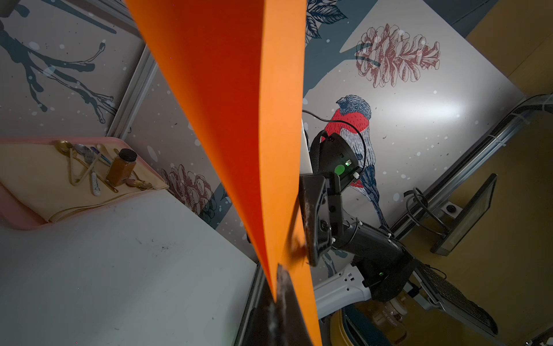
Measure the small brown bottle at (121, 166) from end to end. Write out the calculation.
Actual size ≈ 11.7 cm
Endpoints: (112, 185), (130, 149)
Apparent size = √((130 - 112)² + (185 - 149)²) = 40 px
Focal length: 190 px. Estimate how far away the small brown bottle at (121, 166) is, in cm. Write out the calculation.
Distance from the camera = focal length · actual size / apparent size = 190 · 11.7 / 40 = 55.6 cm
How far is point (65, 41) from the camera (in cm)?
49.4
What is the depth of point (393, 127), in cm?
63.0
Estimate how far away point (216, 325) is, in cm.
48.2
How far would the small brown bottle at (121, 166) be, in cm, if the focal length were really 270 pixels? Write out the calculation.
Distance from the camera = focal length · actual size / apparent size = 270 · 11.7 / 40 = 79.0 cm
